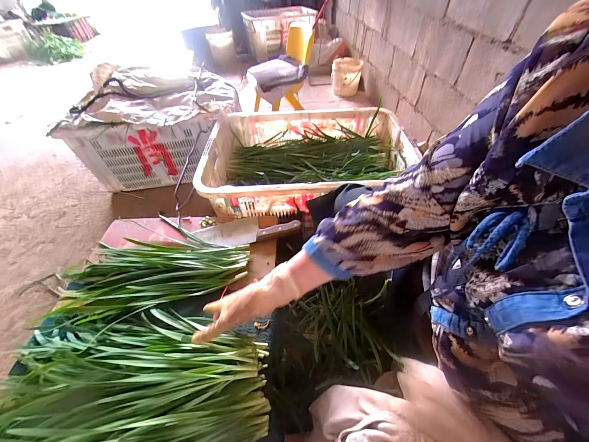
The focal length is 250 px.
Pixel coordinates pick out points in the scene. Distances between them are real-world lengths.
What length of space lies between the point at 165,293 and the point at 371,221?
0.464 meters

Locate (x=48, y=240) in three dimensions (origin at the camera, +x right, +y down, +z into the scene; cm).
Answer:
(-116.6, 9.4, 118.2)

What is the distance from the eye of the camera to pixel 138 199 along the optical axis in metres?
1.320

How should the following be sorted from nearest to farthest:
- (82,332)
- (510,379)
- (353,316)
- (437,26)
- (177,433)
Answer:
(510,379), (177,433), (82,332), (353,316), (437,26)

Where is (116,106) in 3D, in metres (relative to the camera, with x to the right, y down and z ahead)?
(-0.745, -0.479, 1.047)

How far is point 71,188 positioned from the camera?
1.461 metres

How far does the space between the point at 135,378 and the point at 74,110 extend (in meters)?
1.332

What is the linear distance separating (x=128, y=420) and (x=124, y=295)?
0.257m

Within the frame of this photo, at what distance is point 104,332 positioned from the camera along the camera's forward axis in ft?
1.604

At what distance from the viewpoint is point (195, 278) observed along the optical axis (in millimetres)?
566

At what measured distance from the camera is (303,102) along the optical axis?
7.455 ft

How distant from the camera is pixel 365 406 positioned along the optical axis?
1.442 feet

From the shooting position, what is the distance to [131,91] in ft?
3.731

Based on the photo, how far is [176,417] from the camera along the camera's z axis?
35.9 cm

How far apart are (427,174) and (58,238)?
5.120 ft

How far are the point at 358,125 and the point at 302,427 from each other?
107.9cm

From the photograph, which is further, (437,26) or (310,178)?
(437,26)

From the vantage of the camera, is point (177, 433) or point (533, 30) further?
point (533, 30)

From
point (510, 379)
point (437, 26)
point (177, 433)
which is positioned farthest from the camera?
point (437, 26)

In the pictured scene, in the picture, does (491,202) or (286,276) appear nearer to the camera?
(491,202)

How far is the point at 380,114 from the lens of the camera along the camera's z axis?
1.042 metres

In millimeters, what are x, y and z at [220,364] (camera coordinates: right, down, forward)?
(-115, 222, 386)

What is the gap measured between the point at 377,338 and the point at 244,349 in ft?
1.281
